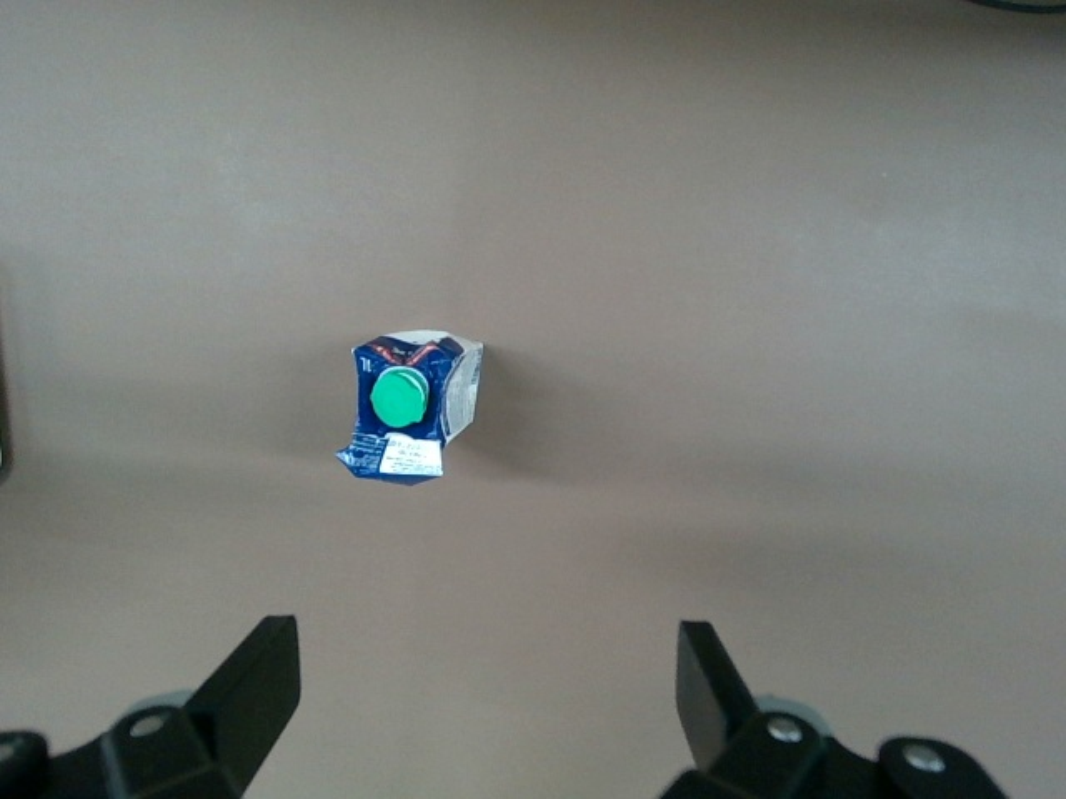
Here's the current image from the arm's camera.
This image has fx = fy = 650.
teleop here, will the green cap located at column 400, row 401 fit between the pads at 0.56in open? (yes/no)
No
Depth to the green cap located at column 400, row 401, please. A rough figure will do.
36cm from the camera.
